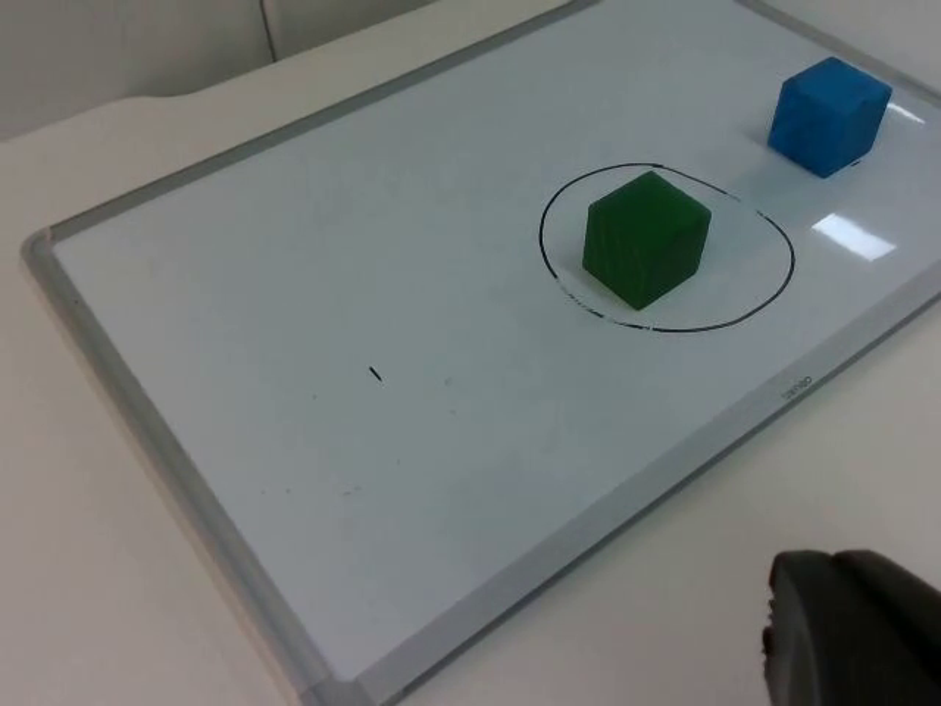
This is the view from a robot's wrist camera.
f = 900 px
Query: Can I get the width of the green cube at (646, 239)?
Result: 7 cm
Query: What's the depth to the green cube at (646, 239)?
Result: 50 cm
